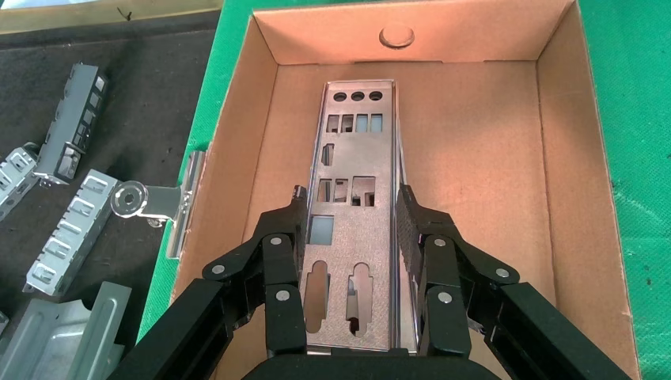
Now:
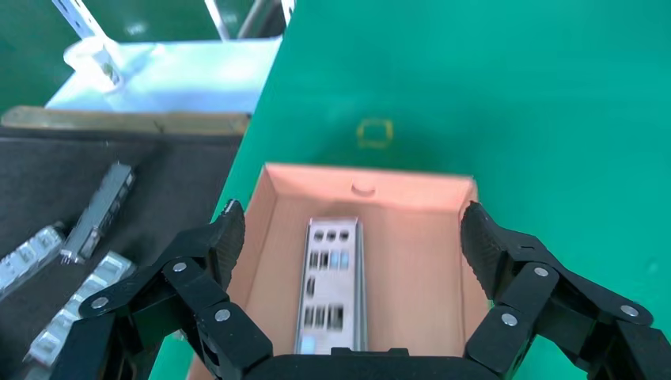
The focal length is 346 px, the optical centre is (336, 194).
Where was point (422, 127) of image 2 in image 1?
out of view
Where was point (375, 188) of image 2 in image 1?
[415, 33]
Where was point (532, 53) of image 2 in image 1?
out of view
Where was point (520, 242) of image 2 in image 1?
on the gripper
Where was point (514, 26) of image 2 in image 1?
out of view
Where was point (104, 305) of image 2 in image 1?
on the gripper
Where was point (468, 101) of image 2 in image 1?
out of view
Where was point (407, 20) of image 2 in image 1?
out of view
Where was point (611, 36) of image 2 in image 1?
out of view
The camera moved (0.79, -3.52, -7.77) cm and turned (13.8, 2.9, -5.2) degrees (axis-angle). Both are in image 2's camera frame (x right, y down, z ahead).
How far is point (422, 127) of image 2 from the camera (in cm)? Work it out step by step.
Match in image 1: out of view, so can't triangulate
Estimated depth ≈ 36.3 cm
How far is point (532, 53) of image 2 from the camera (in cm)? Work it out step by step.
Match in image 1: out of view, so can't triangulate
Estimated depth ≈ 40.8 cm
